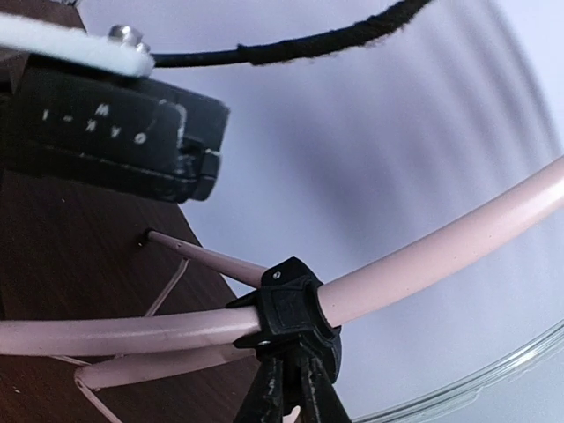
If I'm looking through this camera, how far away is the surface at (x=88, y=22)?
43.3 centimeters
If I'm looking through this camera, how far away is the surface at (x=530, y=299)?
47.7 centimeters
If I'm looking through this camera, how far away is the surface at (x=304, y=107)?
43.8 centimeters
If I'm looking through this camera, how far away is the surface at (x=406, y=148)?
43.6 centimeters
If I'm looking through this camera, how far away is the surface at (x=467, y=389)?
52.4 centimeters
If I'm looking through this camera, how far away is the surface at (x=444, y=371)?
54.5 centimeters
